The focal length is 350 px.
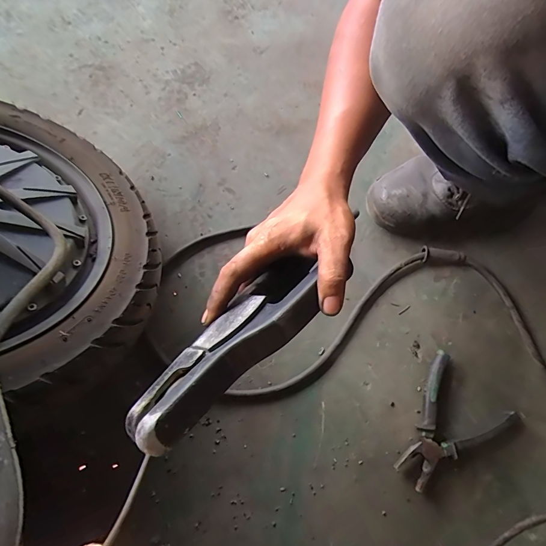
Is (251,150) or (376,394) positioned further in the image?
(251,150)

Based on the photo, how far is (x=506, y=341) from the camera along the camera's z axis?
1.667 feet

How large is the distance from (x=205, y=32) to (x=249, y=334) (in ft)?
2.124

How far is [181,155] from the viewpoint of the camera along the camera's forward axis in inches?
23.12

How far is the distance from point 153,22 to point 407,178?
0.551m

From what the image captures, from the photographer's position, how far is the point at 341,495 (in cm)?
45.4

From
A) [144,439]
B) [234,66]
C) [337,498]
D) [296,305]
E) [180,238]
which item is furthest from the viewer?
[234,66]

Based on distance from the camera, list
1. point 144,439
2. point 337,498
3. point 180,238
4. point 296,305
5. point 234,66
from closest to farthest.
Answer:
point 144,439 < point 296,305 < point 337,498 < point 180,238 < point 234,66

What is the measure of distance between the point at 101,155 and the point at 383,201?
0.407 m

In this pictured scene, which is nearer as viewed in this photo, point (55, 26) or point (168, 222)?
point (168, 222)

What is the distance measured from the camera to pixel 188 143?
0.597 metres

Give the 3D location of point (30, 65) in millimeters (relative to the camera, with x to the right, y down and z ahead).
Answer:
(-448, -383, 656)

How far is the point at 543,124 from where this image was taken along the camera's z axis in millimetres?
208

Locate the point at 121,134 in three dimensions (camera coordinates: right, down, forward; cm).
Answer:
(-25.9, -23.8, 60.9)

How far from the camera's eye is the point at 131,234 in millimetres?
451

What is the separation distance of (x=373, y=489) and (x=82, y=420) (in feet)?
1.292

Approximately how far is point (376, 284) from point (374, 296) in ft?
0.056

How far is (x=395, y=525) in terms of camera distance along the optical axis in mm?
442

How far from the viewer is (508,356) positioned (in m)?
0.503

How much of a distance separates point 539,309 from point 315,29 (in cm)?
62.4

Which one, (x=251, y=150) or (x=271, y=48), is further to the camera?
(x=271, y=48)

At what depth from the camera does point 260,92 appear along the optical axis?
2.048ft

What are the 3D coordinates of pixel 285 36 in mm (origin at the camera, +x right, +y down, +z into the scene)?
(24, -440, 662)
